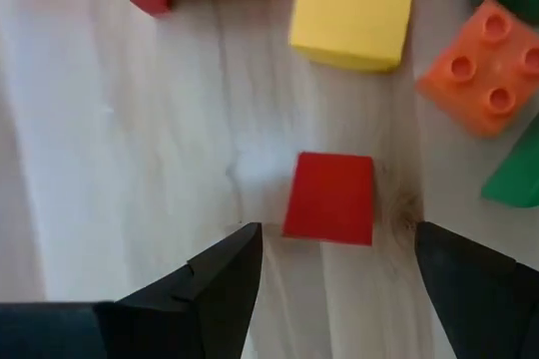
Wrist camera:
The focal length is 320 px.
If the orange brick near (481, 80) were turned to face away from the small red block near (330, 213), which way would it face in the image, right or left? Right.
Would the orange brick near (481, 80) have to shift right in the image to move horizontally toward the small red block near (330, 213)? No.
